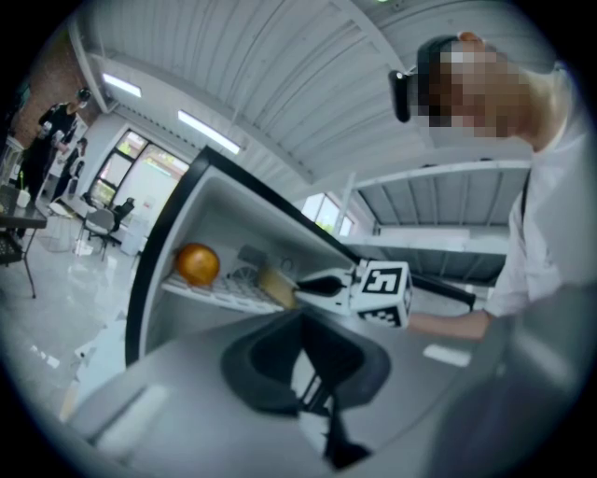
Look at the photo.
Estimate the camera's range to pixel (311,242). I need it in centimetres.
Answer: I'd estimate 28.6 centimetres.
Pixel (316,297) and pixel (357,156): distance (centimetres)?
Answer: The distance is about 212.8 centimetres.
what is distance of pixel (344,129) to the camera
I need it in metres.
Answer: The depth is 1.434 metres.
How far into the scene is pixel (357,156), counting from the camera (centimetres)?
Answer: It's roughly 174.4 centimetres from the lens.
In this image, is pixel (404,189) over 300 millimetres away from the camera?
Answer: yes
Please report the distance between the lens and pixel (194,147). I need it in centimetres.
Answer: The depth is 263.0 centimetres.
